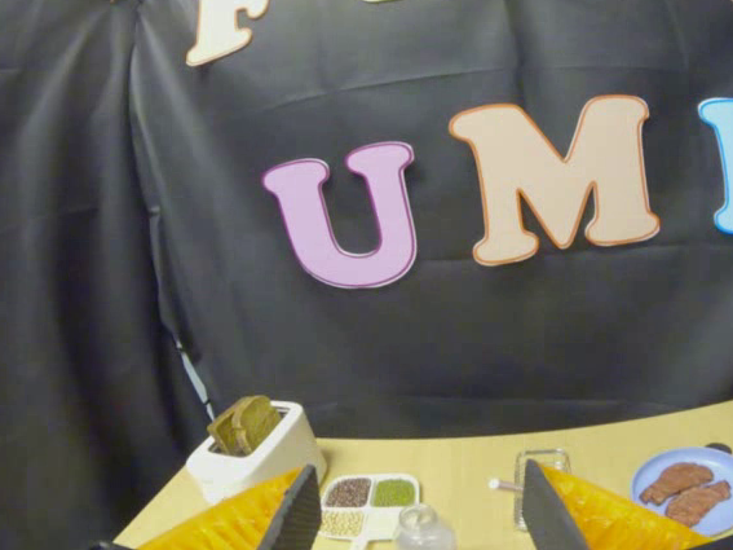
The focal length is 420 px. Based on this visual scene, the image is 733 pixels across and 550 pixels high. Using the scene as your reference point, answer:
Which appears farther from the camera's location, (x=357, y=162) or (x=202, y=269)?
(x=202, y=269)

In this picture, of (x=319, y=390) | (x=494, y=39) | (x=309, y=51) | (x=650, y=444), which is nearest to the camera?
(x=650, y=444)

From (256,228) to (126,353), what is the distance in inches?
17.17

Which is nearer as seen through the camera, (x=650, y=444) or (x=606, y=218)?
(x=650, y=444)

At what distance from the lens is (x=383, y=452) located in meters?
0.672

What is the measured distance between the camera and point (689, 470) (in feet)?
1.370

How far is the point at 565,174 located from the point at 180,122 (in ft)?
2.621

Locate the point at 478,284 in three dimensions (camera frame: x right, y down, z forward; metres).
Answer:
(0.201, 0.017, 0.742)

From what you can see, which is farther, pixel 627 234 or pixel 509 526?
pixel 627 234

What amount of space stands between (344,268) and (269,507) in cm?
70.2

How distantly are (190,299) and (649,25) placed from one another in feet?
3.794

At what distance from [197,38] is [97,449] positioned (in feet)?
3.442

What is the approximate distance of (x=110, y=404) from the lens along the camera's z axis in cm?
77.6

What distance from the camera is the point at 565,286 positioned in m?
0.701

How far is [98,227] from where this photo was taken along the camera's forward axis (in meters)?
0.802

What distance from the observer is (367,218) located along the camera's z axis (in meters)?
0.768

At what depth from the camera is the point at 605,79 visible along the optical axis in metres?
0.587

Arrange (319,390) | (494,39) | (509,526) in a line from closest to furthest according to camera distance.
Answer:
(509,526) → (494,39) → (319,390)

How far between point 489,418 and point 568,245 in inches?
17.03

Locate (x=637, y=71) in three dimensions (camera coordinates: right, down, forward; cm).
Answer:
(46.4, -44.1, 56.5)

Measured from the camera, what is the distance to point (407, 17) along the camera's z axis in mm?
644

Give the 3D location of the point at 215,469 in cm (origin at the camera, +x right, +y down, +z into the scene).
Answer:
(-21.4, 28.8, 48.8)

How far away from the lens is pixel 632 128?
59.8cm
